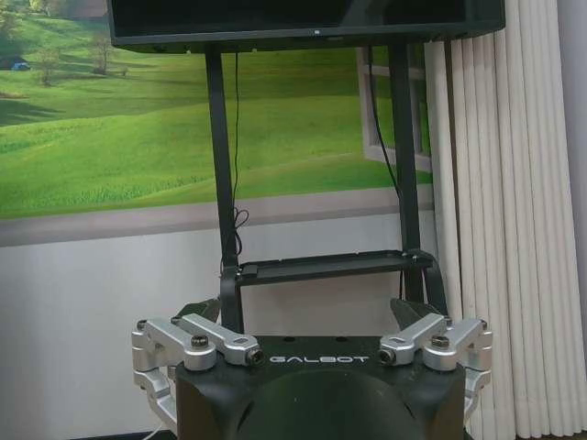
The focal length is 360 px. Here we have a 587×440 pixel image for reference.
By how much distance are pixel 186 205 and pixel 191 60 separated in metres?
0.436

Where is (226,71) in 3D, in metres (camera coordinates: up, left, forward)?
(0.453, 0.186, 1.072)

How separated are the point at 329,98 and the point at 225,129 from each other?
1.154 feet

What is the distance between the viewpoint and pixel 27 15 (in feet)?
3.461

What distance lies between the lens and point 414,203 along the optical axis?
1.007 meters

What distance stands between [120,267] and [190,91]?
0.577 metres

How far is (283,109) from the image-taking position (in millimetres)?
1090

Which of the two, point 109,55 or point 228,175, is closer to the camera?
point 228,175

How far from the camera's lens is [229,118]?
3.557 feet

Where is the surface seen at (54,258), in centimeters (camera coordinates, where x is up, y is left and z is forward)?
(-11.3, 71.1, 108.5)

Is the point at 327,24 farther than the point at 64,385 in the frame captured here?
No

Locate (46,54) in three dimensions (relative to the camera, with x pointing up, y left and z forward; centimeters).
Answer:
(49.9, 71.9, 106.1)

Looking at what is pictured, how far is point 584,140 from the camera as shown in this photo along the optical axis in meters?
0.970

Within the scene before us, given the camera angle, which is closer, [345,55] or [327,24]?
[327,24]

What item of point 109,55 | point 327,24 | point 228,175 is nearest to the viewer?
point 327,24

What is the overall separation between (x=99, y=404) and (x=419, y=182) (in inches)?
47.80

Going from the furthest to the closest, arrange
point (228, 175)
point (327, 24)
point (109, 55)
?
1. point (109, 55)
2. point (228, 175)
3. point (327, 24)

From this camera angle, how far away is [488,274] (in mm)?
994

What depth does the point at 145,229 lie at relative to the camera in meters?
1.092

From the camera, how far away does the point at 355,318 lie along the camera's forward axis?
1124 millimetres

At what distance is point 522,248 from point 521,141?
11.74 inches

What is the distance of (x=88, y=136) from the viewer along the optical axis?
1.074m

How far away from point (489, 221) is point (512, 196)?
0.305 feet
